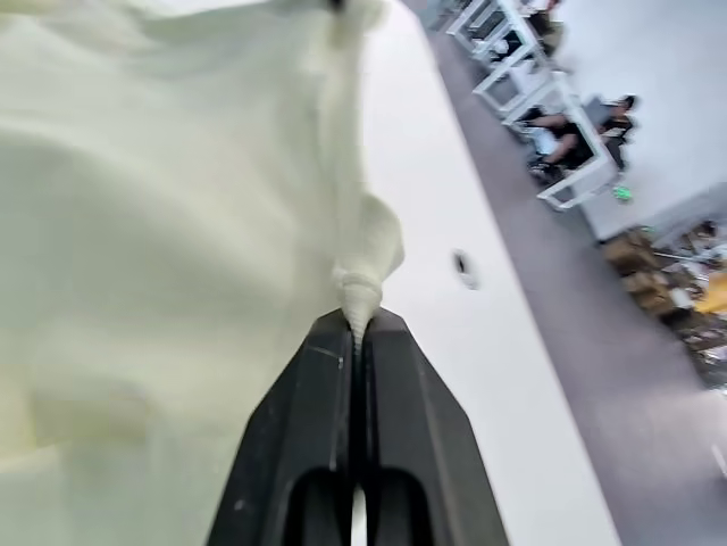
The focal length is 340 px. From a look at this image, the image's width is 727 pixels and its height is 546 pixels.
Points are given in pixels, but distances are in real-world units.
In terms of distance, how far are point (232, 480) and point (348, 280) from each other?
0.050 m

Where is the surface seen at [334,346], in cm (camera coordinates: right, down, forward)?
(-0.6, 1.1, 7.0)

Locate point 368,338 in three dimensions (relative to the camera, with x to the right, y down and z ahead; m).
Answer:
(0.001, 0.010, 0.074)

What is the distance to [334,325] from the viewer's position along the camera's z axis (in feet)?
0.253

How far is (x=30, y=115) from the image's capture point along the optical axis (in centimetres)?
17.5

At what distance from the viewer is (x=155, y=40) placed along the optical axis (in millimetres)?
246

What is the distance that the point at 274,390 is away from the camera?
0.063 meters

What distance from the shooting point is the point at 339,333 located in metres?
0.073

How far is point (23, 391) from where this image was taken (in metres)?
0.133

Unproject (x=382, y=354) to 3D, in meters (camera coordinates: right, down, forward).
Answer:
(0.004, 0.012, 0.069)

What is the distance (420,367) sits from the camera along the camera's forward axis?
0.067 m

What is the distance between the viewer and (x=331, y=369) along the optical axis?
0.215 ft

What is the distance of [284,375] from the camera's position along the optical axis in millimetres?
65

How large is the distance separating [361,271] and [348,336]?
0.024 meters
